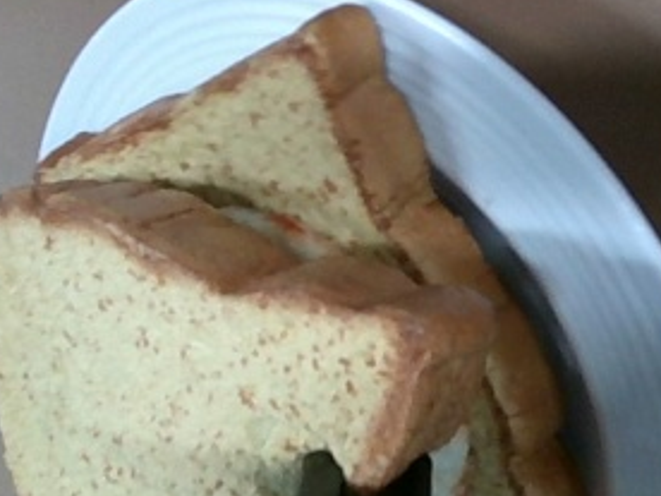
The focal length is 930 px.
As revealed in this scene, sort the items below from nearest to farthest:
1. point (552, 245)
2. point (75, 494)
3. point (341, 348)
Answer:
point (341, 348), point (552, 245), point (75, 494)

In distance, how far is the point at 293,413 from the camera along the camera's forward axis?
152 mm

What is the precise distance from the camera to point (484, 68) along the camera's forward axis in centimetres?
16.4

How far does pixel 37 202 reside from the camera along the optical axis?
19.1 centimetres

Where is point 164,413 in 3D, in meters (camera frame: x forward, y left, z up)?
(0.172, 0.029, -0.029)

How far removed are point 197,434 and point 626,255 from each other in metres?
0.081

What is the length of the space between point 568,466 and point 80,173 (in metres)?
0.133

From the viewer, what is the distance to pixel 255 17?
0.656ft

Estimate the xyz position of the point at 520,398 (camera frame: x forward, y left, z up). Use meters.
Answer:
(0.185, -0.038, -0.030)

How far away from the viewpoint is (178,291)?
0.164 metres

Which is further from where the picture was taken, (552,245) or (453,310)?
(552,245)

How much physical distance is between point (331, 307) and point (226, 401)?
0.029 m

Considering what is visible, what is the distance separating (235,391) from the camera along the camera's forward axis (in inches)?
6.28

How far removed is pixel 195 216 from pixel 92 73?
0.250 feet

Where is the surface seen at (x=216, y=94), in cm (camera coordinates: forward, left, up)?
(18.9, 2.3, 3.1)

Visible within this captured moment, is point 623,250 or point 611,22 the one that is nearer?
point 623,250

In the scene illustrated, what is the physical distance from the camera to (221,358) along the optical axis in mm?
160

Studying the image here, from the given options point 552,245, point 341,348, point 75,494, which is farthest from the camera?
point 75,494

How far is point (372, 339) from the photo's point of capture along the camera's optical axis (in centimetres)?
14.1

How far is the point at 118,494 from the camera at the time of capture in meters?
0.187

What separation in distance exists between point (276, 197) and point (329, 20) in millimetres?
41
